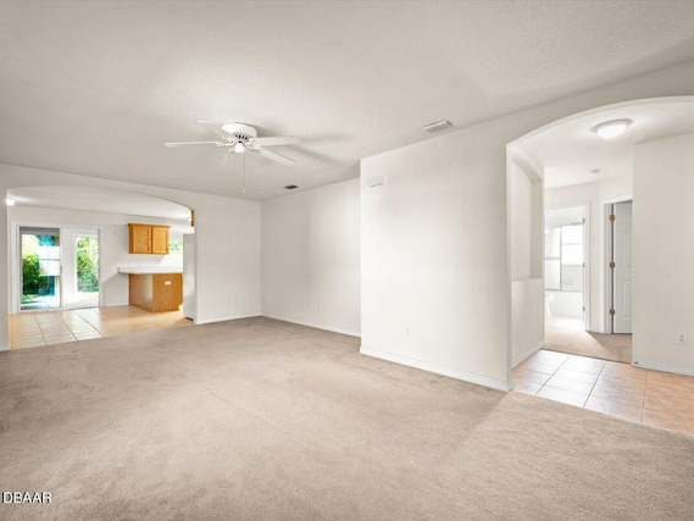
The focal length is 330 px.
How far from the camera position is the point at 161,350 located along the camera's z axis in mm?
4728

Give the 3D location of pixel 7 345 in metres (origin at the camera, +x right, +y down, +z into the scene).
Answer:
(-4.98, 1.25, 4.75)

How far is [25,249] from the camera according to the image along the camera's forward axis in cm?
831

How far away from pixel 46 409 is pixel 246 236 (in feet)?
17.1

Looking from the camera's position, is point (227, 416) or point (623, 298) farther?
point (623, 298)

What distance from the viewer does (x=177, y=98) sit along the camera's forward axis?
112 inches

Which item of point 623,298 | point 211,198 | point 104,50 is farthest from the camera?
point 211,198

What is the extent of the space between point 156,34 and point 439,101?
88.9 inches

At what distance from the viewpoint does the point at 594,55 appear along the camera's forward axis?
7.64 feet

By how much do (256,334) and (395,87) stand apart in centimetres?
455

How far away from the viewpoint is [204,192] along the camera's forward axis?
22.2ft

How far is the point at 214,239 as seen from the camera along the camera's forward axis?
711 centimetres

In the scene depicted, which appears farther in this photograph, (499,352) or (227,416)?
(499,352)

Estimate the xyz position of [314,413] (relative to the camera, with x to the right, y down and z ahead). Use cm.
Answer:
(-28, 130, 280)

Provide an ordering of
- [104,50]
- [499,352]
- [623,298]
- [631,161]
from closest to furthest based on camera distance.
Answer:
[104,50], [499,352], [631,161], [623,298]

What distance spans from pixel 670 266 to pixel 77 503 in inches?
229

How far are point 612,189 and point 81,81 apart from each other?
7287 millimetres

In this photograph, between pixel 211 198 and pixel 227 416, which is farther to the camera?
pixel 211 198

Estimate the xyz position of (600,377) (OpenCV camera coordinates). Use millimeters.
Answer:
(2817, 1303, 3692)

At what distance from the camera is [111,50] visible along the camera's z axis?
2.19 meters

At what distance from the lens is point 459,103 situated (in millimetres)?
3036

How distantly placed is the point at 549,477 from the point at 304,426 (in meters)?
1.65

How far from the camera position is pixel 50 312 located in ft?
26.8
